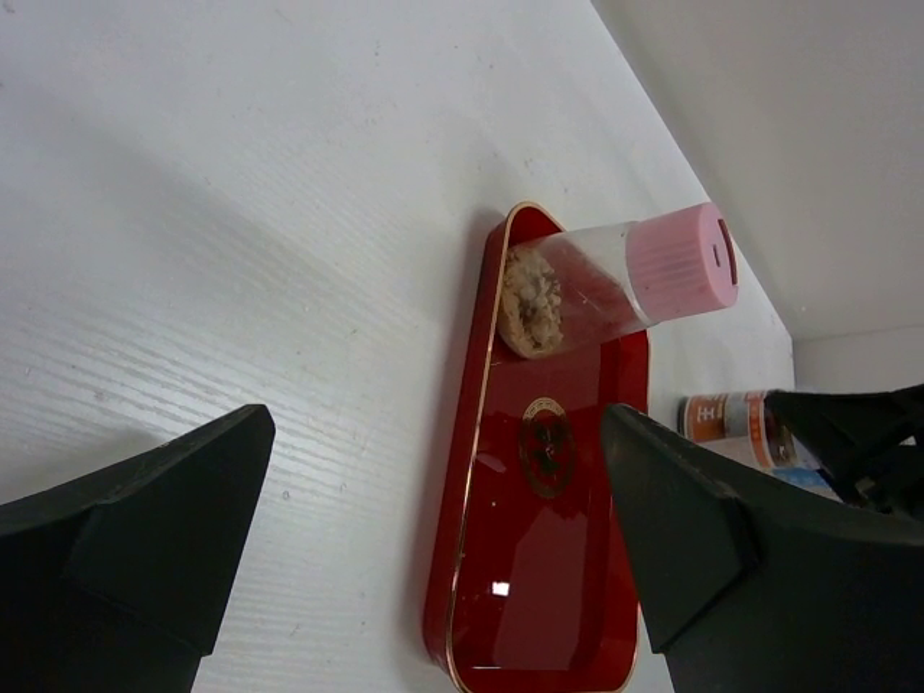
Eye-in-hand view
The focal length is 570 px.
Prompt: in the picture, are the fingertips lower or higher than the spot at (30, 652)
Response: higher

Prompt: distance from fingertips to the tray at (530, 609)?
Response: approximately 18.5 cm

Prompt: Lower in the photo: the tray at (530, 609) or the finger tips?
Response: the tray at (530, 609)

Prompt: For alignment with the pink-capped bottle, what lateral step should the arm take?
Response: right: 6.7 cm

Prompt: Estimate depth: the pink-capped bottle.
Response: approximately 26.5 cm

